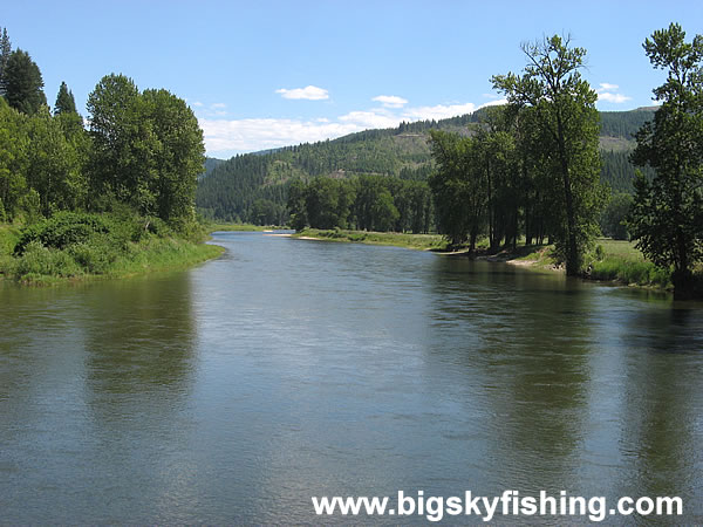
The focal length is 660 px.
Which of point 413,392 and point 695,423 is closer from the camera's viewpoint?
point 695,423

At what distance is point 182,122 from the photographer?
66938 mm

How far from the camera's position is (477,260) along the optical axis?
79.6 meters

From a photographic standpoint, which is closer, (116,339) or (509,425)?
(509,425)

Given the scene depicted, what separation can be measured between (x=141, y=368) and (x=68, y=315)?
36.8 feet

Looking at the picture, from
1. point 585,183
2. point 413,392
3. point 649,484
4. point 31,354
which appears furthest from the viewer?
point 585,183

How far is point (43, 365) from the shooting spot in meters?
17.7

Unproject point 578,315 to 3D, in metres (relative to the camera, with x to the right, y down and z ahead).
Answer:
(10.11, 2.32, 29.33)

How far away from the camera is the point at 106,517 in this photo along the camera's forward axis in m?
8.47

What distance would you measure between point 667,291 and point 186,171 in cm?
4658

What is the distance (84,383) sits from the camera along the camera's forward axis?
1579 cm

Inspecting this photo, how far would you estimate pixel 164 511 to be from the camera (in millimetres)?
8617

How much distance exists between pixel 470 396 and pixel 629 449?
4190mm

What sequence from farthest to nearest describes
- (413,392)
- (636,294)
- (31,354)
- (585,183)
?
(585,183) → (636,294) → (31,354) → (413,392)

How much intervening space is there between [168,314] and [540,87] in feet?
127

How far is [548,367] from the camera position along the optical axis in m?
18.3

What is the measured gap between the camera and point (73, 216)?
46938mm

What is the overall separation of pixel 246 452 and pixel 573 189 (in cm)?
5126

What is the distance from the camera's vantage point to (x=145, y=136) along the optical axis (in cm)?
6266

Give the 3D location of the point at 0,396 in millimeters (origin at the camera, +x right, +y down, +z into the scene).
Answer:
(-7733, 2931, 14500)

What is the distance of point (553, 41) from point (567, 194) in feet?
40.3

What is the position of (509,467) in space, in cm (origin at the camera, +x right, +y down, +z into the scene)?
(248, 322, 1038)

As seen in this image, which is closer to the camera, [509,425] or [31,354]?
[509,425]
